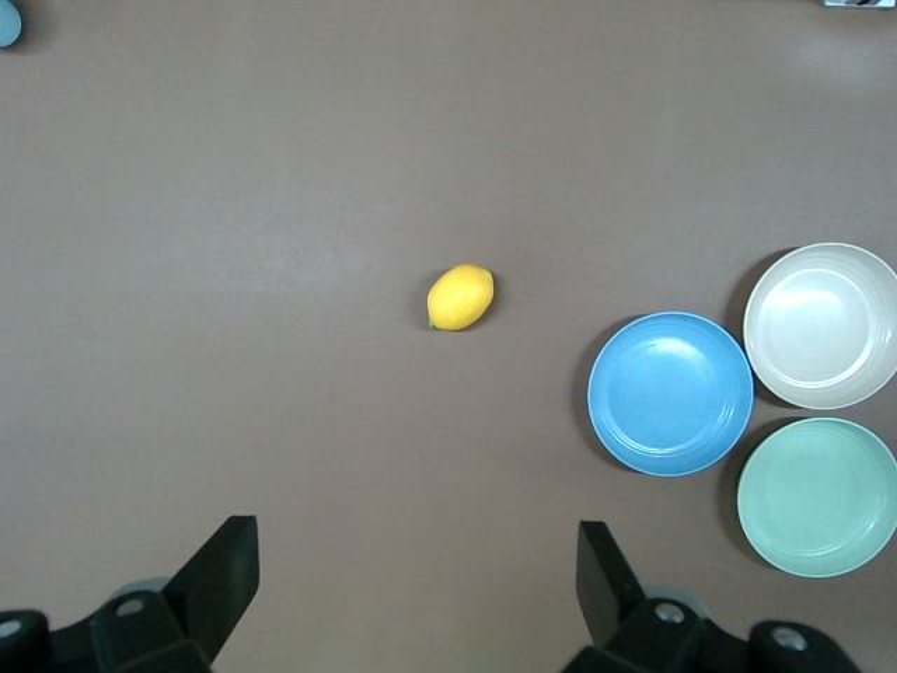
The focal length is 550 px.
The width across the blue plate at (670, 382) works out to 20 centimetres.
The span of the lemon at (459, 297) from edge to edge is 7 centimetres.
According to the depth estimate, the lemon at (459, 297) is 61 centimetres from the camera.
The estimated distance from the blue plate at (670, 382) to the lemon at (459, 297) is 28 centimetres.
